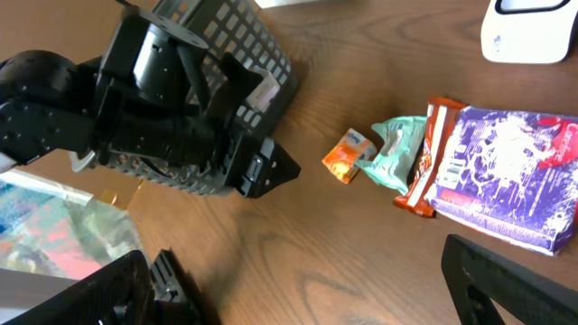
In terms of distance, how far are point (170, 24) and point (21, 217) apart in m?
1.05

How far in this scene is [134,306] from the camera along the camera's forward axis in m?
0.09

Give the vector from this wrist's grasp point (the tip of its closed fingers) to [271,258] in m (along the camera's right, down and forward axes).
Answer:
(-0.024, 0.127, 0.392)

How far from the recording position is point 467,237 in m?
0.33

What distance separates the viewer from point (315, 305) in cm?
40.2

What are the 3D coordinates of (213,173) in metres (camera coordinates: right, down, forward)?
(-0.077, 0.013, 0.313)

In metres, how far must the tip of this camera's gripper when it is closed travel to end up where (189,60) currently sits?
0.20

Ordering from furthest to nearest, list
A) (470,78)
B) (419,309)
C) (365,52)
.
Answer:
(365,52), (470,78), (419,309)

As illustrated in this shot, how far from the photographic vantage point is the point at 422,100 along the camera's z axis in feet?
1.45

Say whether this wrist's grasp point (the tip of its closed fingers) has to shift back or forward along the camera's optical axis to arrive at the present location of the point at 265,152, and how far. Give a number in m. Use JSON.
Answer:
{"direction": "forward", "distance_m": 0.207}

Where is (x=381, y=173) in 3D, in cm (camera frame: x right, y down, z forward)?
(12.5, 1.6, 38.3)

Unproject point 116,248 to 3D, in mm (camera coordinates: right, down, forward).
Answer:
(-513, 264, 876)

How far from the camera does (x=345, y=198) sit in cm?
45.0

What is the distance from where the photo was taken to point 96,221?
971mm

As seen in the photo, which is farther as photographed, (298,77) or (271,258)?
(298,77)

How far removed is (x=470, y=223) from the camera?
0.991 feet

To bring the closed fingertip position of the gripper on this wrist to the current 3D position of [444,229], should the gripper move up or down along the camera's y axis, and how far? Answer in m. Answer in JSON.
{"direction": "down", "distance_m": 0.046}

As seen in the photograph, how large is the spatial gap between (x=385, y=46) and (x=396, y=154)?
26.3cm

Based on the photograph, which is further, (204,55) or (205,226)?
(205,226)

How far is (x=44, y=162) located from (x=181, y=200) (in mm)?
411

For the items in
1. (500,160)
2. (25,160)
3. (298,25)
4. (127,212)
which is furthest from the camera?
(127,212)

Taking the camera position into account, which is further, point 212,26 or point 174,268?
point 174,268

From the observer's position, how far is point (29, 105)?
19.7 centimetres

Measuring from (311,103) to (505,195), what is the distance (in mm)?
395

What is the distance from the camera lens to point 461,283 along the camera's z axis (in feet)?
0.27

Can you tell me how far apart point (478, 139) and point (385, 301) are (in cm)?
21.4

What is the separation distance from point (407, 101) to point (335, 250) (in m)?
0.25
